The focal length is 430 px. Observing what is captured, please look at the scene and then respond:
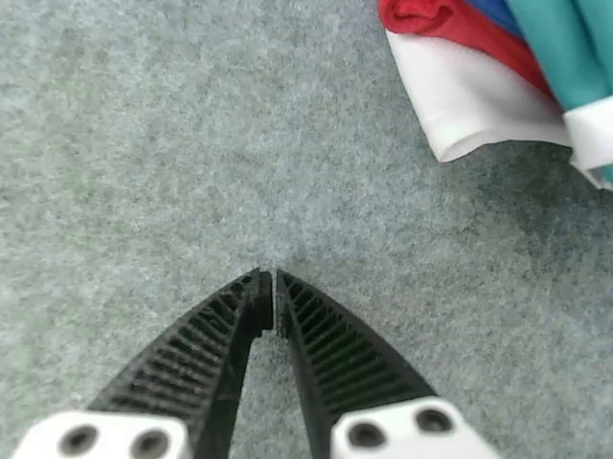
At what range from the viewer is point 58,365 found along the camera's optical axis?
0.128m

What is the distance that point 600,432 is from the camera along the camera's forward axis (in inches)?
5.66

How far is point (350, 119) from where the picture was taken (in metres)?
0.138

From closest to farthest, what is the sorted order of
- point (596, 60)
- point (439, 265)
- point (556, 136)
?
point (596, 60)
point (556, 136)
point (439, 265)

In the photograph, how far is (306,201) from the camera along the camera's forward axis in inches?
5.34

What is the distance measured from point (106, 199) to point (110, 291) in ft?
0.090

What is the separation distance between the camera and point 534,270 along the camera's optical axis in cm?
14.3

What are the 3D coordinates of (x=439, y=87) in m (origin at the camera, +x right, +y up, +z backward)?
(0.038, 0.038, -0.121)

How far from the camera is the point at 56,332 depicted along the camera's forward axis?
0.420ft

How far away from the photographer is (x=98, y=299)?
0.424ft

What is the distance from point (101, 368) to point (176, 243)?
43 mm

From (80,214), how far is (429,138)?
10.5 centimetres

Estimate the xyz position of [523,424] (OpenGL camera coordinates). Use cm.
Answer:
(7.2, -6.4, -14.1)

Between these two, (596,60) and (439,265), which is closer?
(596,60)

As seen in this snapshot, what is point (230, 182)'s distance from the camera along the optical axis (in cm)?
13.3

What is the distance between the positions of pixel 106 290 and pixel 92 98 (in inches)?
2.27

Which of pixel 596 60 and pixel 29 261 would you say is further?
pixel 29 261

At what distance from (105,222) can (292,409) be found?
80 mm

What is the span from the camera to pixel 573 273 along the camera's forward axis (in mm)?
144

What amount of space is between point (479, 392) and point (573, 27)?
109 mm

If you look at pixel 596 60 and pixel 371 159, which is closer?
pixel 596 60

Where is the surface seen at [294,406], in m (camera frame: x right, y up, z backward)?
(-0.002, -0.056, -0.135)

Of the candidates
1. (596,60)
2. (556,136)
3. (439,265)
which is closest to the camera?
(596,60)
